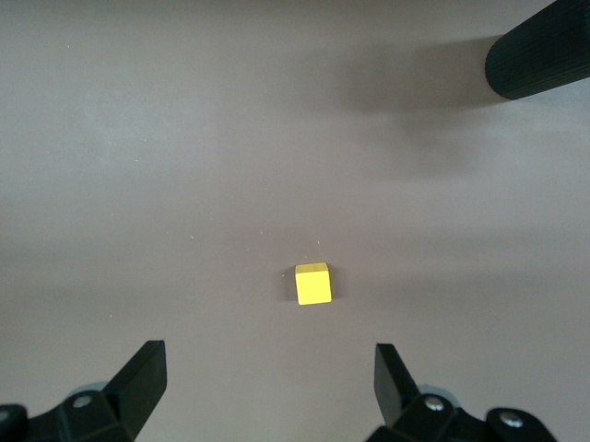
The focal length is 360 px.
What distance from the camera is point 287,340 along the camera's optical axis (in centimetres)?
59.7

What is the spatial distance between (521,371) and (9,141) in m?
0.911

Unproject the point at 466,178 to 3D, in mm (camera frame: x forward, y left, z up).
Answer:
(551, -263, 69)

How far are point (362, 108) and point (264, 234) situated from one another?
245mm

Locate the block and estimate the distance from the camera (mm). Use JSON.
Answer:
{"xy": [312, 283], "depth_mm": 525}

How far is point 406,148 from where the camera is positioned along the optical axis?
1.784 ft

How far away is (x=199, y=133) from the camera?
0.542 m

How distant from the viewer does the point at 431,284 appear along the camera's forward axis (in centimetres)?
57.9

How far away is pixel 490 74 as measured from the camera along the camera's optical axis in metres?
0.511

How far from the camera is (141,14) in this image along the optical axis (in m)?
0.515

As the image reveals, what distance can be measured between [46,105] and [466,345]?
2.528 feet

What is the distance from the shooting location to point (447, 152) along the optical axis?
54.5 cm

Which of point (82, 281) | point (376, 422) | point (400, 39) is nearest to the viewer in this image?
point (400, 39)

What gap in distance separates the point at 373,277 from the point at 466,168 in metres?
0.223

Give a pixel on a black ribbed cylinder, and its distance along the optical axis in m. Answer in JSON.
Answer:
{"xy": [538, 54], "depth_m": 0.404}

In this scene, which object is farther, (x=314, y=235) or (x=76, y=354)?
(x=76, y=354)

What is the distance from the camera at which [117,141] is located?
54.4cm

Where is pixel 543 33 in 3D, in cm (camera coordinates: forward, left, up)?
(38.7, -27.0, 20.7)
